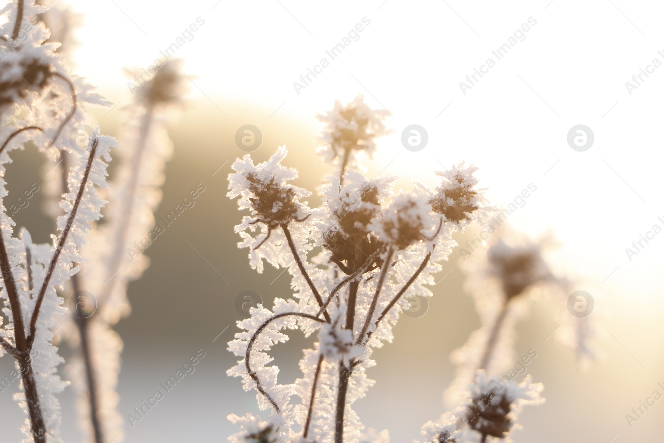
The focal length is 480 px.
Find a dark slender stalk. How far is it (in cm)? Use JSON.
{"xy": [61, 242], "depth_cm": 11.6}
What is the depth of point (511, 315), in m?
0.112
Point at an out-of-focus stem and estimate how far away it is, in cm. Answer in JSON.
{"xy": [494, 335], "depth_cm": 11.5}
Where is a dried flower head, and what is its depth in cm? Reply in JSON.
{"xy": [267, 190], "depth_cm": 11.8}
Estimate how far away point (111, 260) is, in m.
0.134
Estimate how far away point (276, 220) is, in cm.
12.0
